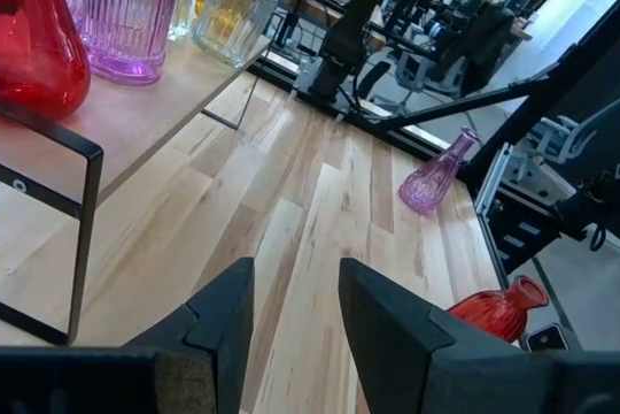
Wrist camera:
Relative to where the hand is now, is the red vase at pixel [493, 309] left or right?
To line up with the red vase at pixel [493, 309], the gripper must shift right.
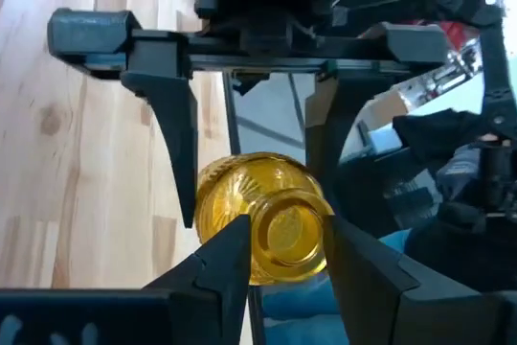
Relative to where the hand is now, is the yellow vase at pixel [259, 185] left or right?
To line up with the yellow vase at pixel [259, 185], the gripper must shift left.
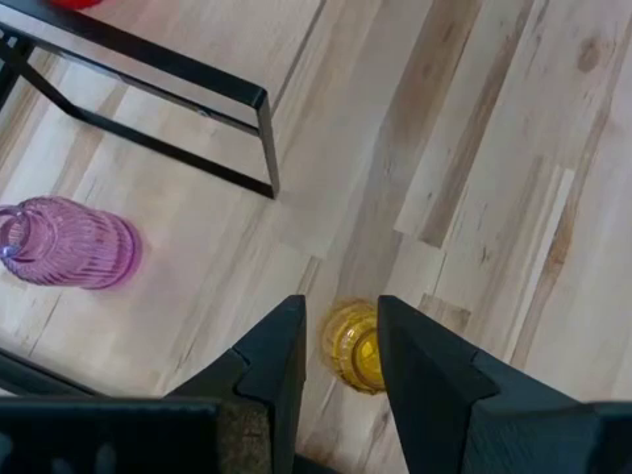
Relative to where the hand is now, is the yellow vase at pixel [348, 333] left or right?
To line up with the yellow vase at pixel [348, 333], the gripper must shift right.
